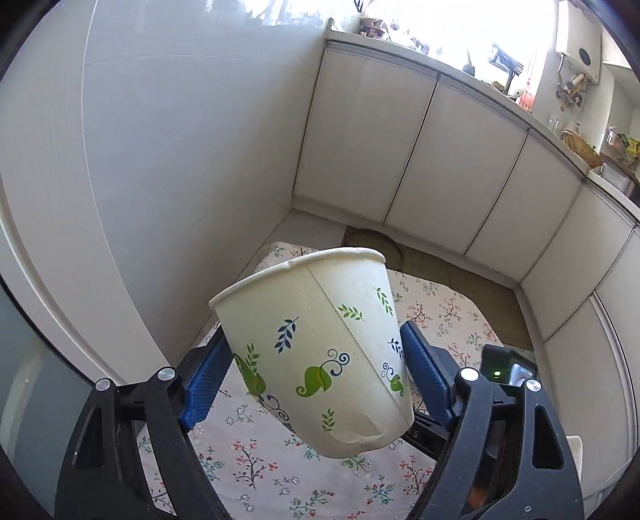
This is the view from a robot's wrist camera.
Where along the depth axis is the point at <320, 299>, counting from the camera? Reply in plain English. About 8.9cm.
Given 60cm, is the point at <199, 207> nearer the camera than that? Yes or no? yes
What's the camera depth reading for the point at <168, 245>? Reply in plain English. Its depth is about 35.4cm.
